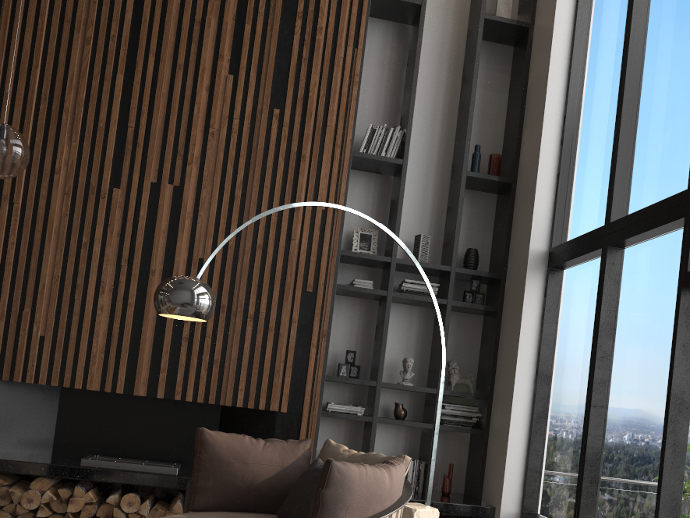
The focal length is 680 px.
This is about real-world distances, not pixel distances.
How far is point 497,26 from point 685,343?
3.61 metres

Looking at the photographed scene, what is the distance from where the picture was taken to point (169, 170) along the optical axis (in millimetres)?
5354

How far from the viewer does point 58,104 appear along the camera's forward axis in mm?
5308

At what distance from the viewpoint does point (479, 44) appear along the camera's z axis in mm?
6096

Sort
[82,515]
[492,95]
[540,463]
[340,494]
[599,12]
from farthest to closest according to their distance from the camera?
[492,95] > [599,12] > [540,463] > [82,515] > [340,494]

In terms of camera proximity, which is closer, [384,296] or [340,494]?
[340,494]

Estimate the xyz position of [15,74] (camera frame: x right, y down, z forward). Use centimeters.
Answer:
(-243, -133, 532)

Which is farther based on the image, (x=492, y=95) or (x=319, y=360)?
(x=492, y=95)

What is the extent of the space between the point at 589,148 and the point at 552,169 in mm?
326

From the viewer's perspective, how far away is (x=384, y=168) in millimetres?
5955

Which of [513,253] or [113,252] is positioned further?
[513,253]

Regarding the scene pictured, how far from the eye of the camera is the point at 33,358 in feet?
16.2

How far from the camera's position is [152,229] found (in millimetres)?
5260

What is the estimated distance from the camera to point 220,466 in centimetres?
396

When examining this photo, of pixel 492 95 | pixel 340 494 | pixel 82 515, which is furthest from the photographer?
pixel 492 95

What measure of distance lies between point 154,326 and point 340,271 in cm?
165

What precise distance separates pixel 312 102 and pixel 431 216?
142cm

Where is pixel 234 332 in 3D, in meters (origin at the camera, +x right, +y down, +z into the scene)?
(-0.85, 0.56, 5.20)

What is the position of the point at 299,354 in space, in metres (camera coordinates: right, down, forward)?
(-0.35, 0.74, 5.26)

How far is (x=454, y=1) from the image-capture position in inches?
256

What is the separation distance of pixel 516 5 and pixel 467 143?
1.55 metres

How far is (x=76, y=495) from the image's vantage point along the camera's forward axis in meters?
4.66

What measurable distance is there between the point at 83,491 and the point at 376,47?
438 centimetres
